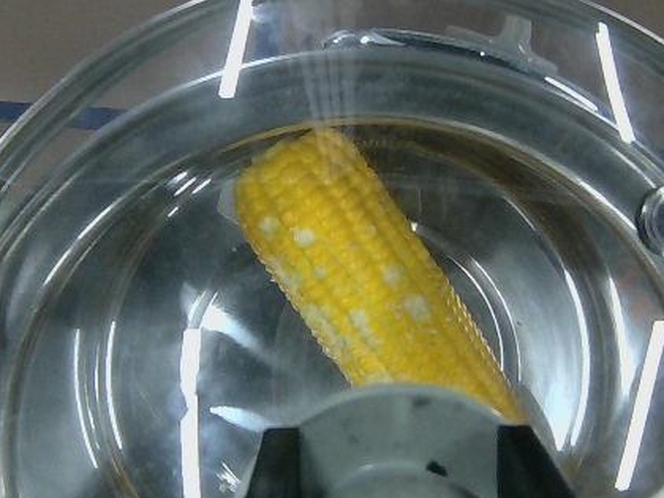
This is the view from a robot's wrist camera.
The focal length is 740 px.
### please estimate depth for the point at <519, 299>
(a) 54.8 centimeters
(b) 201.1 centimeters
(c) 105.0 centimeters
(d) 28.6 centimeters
d

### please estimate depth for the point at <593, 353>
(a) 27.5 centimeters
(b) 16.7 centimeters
a

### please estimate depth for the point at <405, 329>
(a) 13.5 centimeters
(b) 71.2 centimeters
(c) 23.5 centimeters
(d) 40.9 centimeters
c

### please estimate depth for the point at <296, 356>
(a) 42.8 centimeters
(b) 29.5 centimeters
b

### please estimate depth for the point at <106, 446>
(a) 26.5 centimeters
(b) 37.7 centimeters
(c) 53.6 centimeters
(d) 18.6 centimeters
a

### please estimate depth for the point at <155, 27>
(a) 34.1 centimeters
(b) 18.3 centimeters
b

